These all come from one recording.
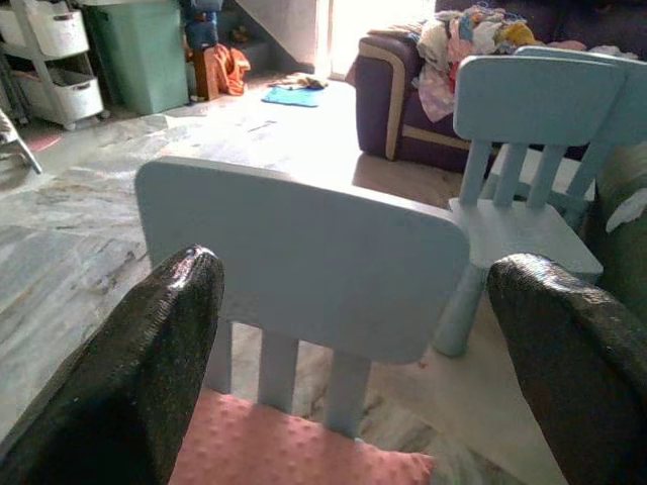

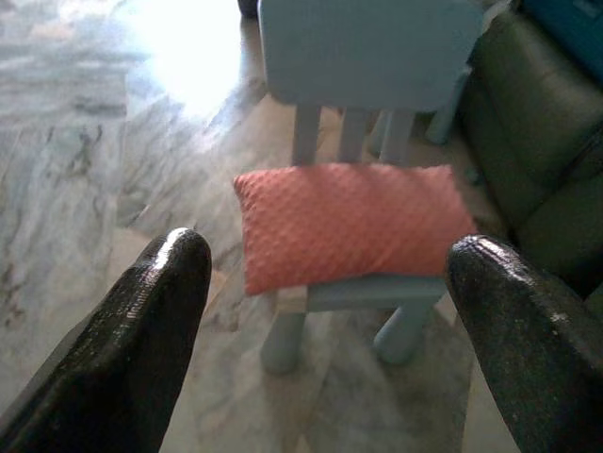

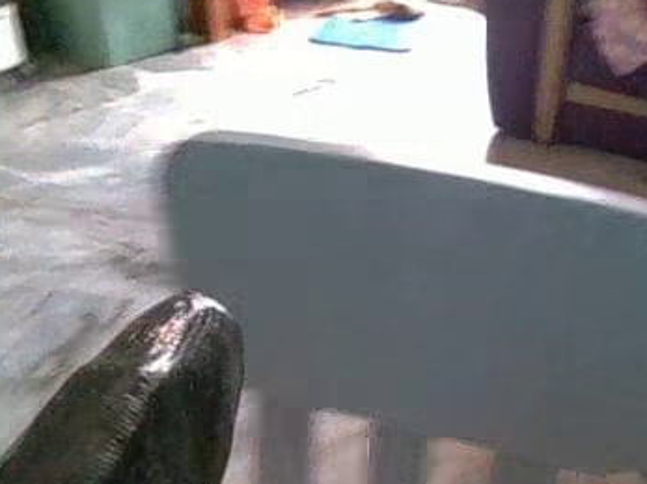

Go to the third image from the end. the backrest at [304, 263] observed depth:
42.0 cm
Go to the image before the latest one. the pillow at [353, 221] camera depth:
64.9 cm
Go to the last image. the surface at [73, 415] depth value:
7.4 cm
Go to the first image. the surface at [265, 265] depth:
43.4 cm
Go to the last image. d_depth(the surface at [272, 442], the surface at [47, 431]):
49.9 cm
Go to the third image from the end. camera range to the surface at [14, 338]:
104.4 cm
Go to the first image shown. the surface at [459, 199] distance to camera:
109.6 cm
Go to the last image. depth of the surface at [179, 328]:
9.1 cm
